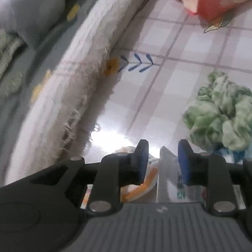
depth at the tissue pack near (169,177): 16 cm.
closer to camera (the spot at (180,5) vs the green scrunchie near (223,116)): The green scrunchie near (223,116).
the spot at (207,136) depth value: 19 cm.
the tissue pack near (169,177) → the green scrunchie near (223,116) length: 8 cm.
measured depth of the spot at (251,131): 17 cm.
